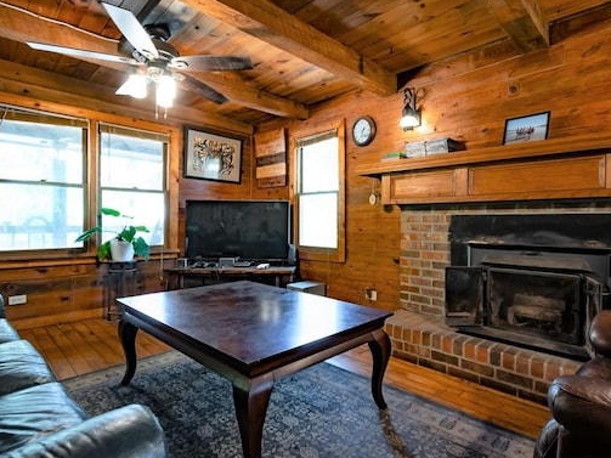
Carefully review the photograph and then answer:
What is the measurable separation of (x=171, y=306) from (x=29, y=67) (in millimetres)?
2921

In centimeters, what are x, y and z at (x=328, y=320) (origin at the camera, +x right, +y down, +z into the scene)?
(12, 46, 184)

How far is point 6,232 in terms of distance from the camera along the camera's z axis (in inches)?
138

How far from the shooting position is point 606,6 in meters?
2.10

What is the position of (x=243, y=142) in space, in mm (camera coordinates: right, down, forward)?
(-821, -1175, 4975)

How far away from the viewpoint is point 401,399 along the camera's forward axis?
6.72ft

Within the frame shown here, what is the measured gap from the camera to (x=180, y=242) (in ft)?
14.8

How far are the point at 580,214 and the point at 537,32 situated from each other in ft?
3.95

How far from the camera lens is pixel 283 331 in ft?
5.52

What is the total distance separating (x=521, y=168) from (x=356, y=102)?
1.88 m

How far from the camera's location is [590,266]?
208 centimetres

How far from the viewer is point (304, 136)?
4.27 metres

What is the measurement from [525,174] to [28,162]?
421 cm

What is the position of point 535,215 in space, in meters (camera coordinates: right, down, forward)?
(1.57, -0.09, 2.32)

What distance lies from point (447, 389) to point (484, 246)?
1.06 m

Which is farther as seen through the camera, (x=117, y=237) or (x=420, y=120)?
(x=117, y=237)

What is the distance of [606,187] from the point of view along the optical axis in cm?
192

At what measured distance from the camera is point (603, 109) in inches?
84.0

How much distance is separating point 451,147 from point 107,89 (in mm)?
3480

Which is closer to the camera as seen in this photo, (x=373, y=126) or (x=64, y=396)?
(x=64, y=396)

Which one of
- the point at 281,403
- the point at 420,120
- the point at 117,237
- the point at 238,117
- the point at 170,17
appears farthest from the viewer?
the point at 238,117

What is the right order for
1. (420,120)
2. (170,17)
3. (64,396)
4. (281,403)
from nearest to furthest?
(64,396) < (281,403) < (170,17) < (420,120)

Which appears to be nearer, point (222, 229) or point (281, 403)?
point (281, 403)
